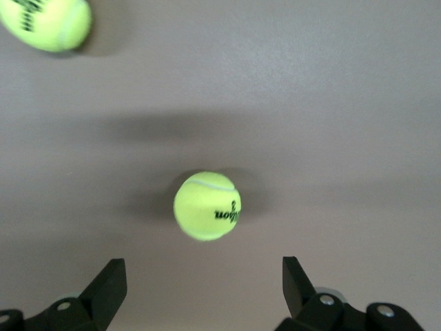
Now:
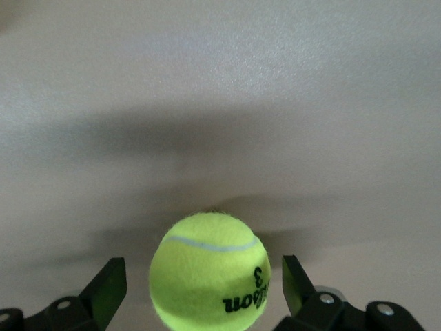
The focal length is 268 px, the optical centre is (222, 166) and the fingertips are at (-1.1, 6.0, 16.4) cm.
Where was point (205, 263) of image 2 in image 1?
[207, 193]
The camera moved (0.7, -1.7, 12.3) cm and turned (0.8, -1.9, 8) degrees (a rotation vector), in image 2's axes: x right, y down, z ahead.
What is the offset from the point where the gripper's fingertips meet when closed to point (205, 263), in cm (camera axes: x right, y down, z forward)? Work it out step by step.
In image 1: (207, 193)
Lens distortion: small
Without the rotation = (207, 193) rotated by (-0.8, 1.9, -8) degrees = (220, 198)
Shift in y = 198 - 263 = -65 px
Pixels from centre = 198 - 166 = 32 px
Depth = (focal length · move down - pixels from centre · move ahead) / shift = (268 · (-1.7) - 32 · 12.3) / (-65) = (-455.6 - 393.6) / (-65) = -849.2 / (-65) = 13.1 cm
Right of the camera = (x - centre x) · depth / focal length = (205 - 222) · 13.1 / 268 = -0.8 cm
Down from the camera = (y - centre y) · depth / focal length = (263 - 166) · 13.1 / 268 = 4.7 cm
From the fingertips = (right, down, depth) - fingertips = (-0.8, 4.7, 13.1) - (-1.1, 6.0, 16.4) = (0.3, -1.3, -3.3) cm
Is that point where the fingertips would close? maybe
